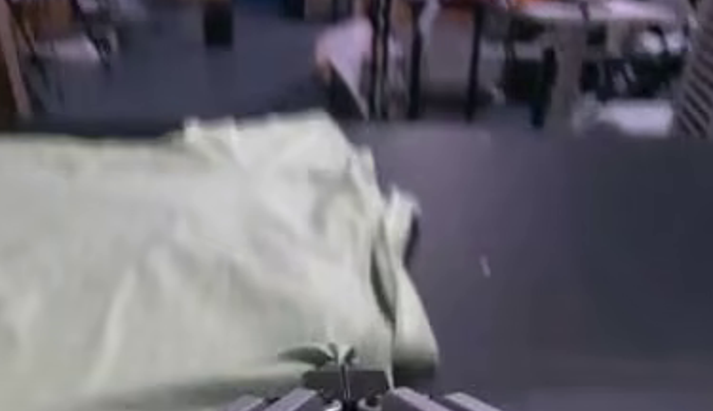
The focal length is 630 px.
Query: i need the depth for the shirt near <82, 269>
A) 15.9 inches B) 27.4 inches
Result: A
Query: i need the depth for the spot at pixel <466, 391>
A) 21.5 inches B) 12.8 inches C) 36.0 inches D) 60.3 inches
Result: B
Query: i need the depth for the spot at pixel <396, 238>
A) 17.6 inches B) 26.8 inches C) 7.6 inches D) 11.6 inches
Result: A
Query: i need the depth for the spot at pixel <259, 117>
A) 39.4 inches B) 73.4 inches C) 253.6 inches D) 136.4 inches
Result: D
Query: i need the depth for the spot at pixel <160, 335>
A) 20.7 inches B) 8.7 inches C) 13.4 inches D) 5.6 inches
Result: C
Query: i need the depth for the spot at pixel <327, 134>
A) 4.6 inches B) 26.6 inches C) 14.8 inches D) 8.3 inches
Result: B
